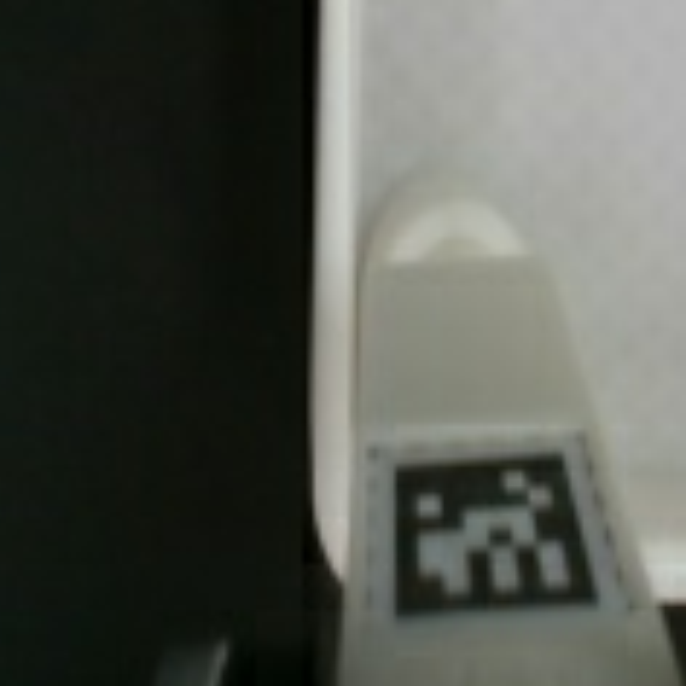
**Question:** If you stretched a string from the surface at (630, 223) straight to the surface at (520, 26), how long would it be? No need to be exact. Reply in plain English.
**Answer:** Around 3 centimeters.

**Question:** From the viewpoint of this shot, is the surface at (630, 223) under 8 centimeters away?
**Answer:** no

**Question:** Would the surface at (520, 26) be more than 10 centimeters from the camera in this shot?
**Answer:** yes

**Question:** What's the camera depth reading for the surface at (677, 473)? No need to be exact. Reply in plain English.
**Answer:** Roughly 20 centimeters.

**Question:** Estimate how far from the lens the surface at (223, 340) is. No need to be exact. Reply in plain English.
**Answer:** The surface at (223, 340) sits about 19 centimeters away.

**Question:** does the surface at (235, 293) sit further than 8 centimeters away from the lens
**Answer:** yes

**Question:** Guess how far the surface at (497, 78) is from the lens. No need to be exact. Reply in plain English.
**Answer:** It's roughly 18 centimeters from the lens.

